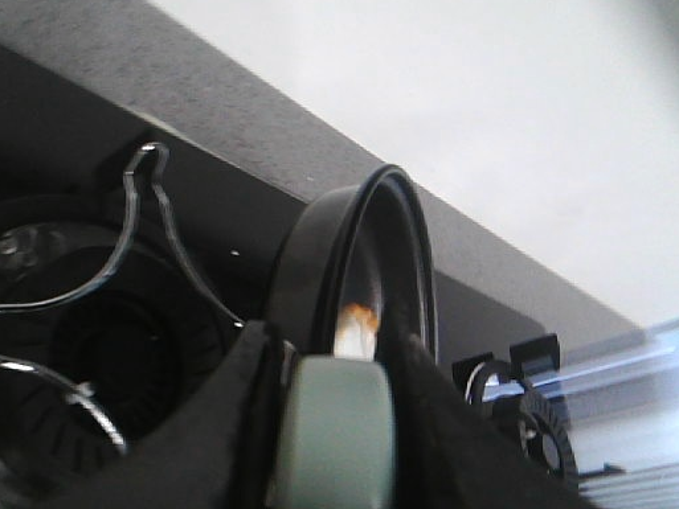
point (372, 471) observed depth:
85 millimeters.
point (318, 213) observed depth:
184 millimeters.
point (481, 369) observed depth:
601 millimeters.
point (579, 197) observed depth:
729 millimeters.
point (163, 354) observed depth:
320 millimeters.
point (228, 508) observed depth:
67 millimeters.
